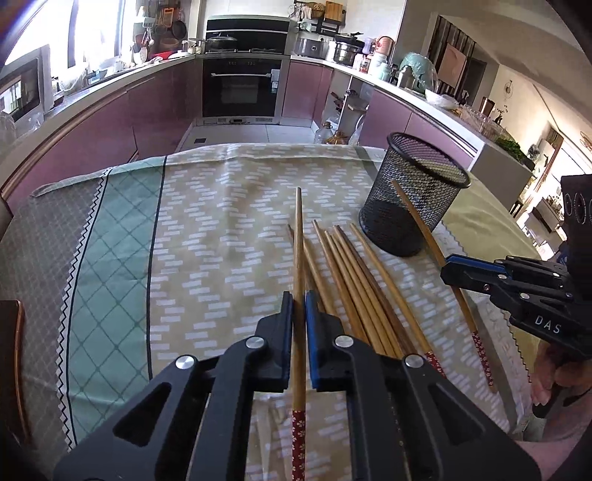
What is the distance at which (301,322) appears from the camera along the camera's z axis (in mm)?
114

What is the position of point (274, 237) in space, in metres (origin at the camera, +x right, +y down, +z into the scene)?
(-0.020, -0.002, 0.201)

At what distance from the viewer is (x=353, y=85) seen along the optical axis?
1.354 m

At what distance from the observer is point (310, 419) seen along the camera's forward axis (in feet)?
0.355

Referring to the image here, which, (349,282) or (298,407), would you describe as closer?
(298,407)

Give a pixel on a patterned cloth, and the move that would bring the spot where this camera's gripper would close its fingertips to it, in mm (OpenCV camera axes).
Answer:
(207, 207), offset (-88, -67, 79)

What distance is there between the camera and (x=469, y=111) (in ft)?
2.217

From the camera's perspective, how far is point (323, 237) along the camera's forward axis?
0.208 meters

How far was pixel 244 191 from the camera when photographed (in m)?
0.232

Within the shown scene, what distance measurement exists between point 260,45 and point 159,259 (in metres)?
2.556

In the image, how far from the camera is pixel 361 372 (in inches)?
2.43

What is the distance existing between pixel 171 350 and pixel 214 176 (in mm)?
185

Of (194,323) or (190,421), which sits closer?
(190,421)

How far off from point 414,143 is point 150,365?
0.294 metres

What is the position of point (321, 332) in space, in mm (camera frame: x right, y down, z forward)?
(10, 37, 85)

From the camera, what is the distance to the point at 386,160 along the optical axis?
0.183m

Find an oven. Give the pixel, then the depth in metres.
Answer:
(242, 87), 1.783 metres

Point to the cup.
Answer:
(410, 192)

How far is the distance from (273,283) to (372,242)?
0.110m
